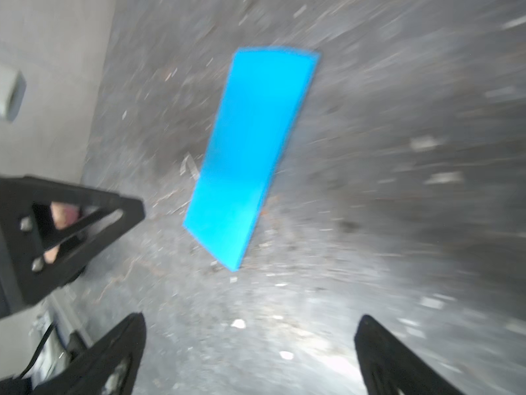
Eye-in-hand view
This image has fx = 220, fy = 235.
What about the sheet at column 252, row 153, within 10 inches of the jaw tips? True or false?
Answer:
True
